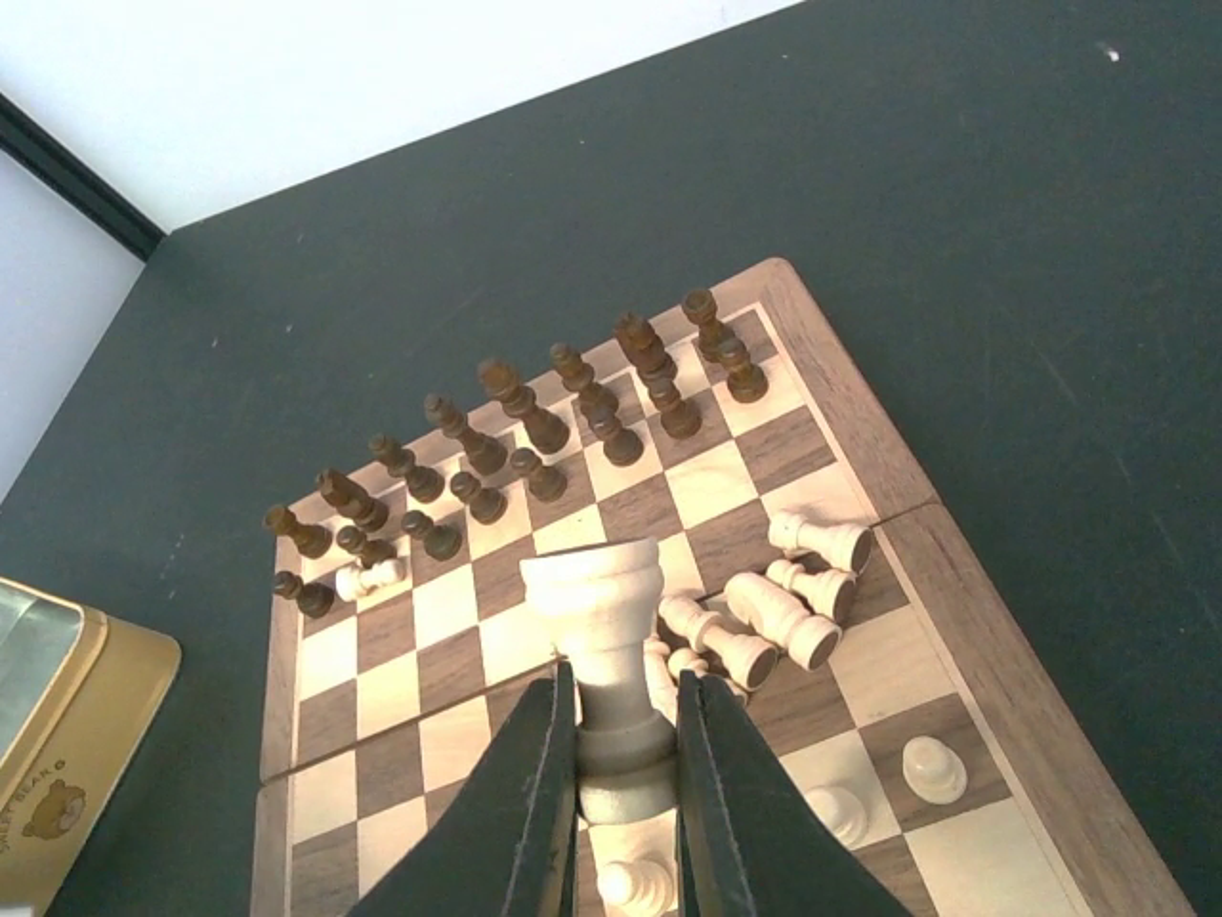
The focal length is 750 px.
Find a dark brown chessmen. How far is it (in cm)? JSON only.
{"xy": [312, 539], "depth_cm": 35.8}
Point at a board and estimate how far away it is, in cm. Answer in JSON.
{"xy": [392, 688], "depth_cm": 30.3}
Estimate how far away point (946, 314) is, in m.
0.311
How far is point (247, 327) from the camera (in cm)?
57.5
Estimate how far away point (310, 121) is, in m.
0.664
